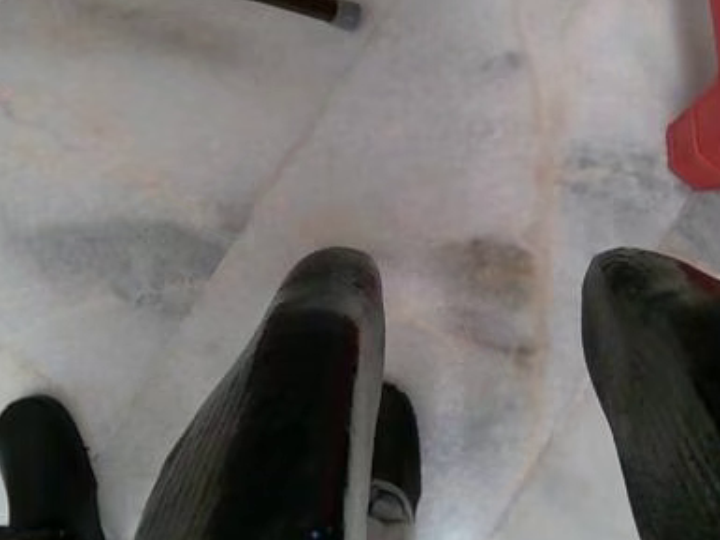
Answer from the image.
Are the camera and the tiled floor at 148,152 more than 1.7 m apart? Answer yes or no.
No.
camera to the surface at 417,219 distance pls
In m, please. No need to be exact.
0.67
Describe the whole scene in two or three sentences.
The camera looks down at a pale, marble-like floor with grey and brownish patches and thin veins. Two dark, ribbed gripper fingers reach in from the bottom, with other dark rounded shapes near them. Parts of other objects show at the top and right edges of the view.
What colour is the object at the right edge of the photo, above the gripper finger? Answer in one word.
Red
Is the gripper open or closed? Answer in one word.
Open
